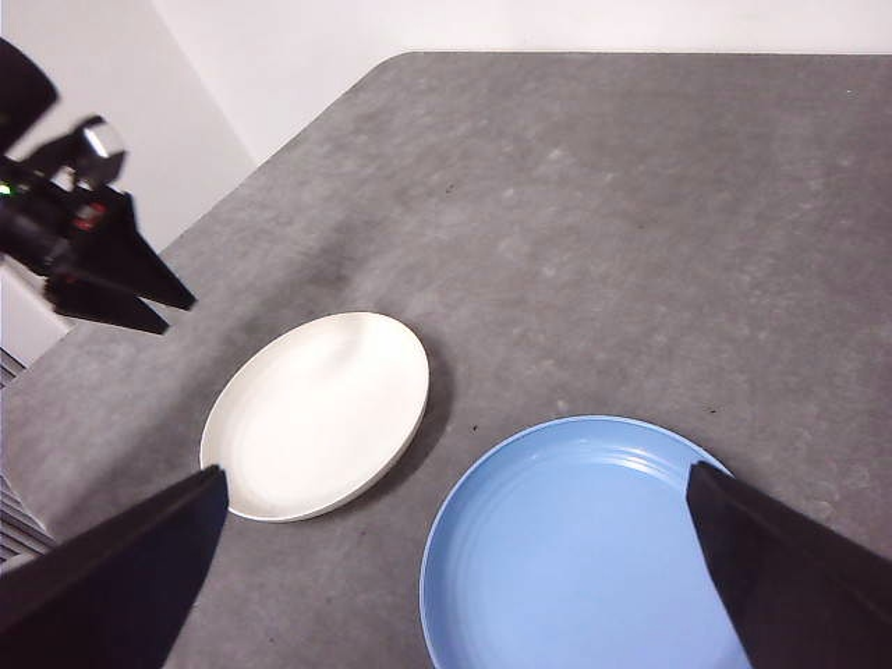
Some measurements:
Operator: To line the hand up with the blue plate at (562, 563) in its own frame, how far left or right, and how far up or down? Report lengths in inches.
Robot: 2.5 in to the right / 7.6 in down
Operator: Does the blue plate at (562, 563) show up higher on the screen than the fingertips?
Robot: no
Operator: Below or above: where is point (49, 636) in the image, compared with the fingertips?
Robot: below
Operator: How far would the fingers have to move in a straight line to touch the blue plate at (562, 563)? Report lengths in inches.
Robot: 11.2 in
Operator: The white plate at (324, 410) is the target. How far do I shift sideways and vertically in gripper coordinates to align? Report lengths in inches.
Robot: 4.4 in to the left / 7.1 in down
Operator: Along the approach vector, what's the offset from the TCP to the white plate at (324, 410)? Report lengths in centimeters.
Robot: 36.3 cm
